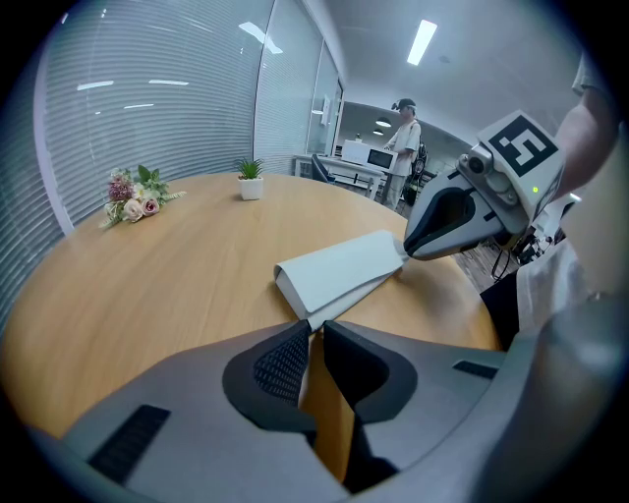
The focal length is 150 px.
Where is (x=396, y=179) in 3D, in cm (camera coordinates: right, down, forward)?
(101.9, -90.0, 161.6)

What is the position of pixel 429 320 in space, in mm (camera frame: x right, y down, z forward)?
(126, 77, 131)

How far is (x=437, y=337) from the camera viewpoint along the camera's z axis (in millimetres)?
115

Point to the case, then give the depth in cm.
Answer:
(339, 276), 13.6 cm

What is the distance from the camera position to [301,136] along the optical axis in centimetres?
152.1

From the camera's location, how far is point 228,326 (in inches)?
4.00

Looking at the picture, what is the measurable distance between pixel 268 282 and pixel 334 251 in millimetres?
74

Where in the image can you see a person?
(403, 133)

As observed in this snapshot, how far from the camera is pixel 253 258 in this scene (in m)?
0.167

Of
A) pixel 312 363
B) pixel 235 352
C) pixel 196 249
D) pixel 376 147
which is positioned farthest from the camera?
pixel 376 147

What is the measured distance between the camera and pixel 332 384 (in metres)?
0.081

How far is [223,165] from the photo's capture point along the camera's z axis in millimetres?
735

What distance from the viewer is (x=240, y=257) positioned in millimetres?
165

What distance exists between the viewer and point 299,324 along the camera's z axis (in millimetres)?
101

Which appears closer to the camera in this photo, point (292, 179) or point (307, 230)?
point (307, 230)

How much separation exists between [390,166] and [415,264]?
1776mm

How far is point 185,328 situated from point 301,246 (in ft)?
0.518

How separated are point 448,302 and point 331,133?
11.516 feet

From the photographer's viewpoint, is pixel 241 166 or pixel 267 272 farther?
pixel 241 166
